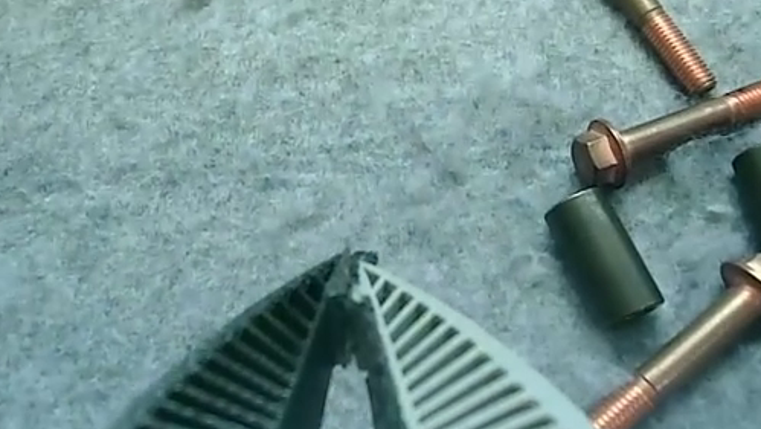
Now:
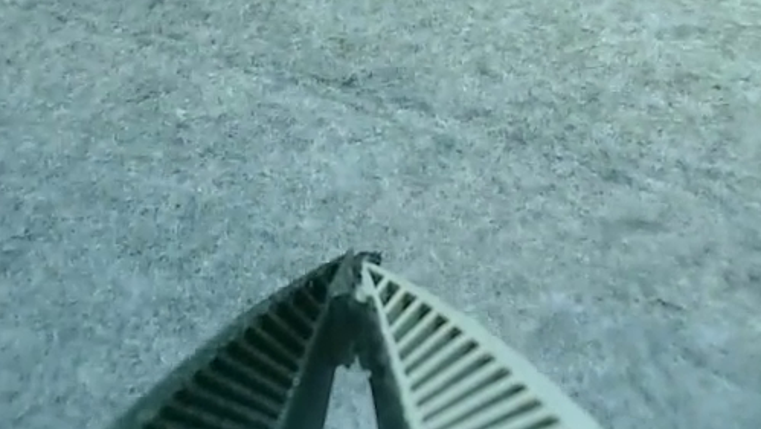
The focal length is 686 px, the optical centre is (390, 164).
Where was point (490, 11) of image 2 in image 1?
[111, 61]
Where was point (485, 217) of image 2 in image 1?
[157, 274]
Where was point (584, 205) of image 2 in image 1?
[247, 224]
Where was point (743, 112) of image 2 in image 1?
[365, 76]
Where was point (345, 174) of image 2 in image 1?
[5, 288]
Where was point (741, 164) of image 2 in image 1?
[376, 127]
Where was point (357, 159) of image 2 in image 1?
[14, 267]
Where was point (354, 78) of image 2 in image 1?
out of view
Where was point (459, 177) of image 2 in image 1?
[123, 244]
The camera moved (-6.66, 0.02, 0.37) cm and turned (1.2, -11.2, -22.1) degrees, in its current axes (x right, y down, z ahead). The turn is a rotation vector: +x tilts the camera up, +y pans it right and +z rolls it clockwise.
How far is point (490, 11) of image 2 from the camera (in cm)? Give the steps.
Match in image 1: (111, 61)
Lens distortion: small
Corrected for the turn = (111, 61) rotated by (-1.2, 11.2, 22.1) degrees = (307, 13)
Shift in x = 307 - 490 = -183 px
Pixels from centre = 307 - 390 = -83 px
Depth = (focal length * move right - pixels from centre * move ahead) / shift = (686 * (-6.66) - (-83) * 0.37) / (-183) = (-4568.76 - (-30.71)) / (-183) = -4538.05 / (-183) = 24.8 cm
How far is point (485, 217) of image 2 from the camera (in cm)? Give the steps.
Match in image 1: (157, 274)
Lens distortion: small
Corrected for the turn = (157, 274) rotated by (-1.2, 11.2, 22.1) degrees = (270, 216)
Shift in x = 270 - 485 = -215 px
Pixels from centre = 270 - 390 = -120 px
Depth = (focal length * move right - pixels from centre * move ahead) / shift = (686 * (-6.66) - (-120) * 0.37) / (-215) = (-4568.76 - (-44.4)) / (-215) = -4524.36 / (-215) = 21.0 cm
